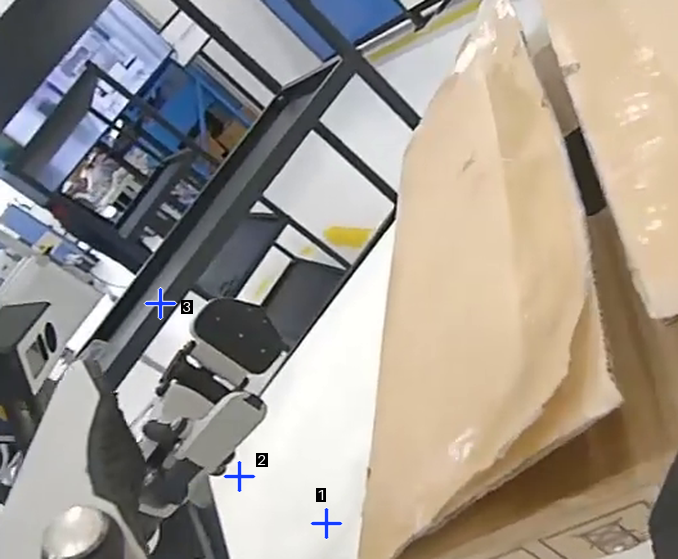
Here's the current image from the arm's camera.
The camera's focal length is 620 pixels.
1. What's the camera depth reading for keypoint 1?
52.4 cm
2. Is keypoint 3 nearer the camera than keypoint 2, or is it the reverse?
keypoint 2
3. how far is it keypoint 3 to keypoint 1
41.2 cm
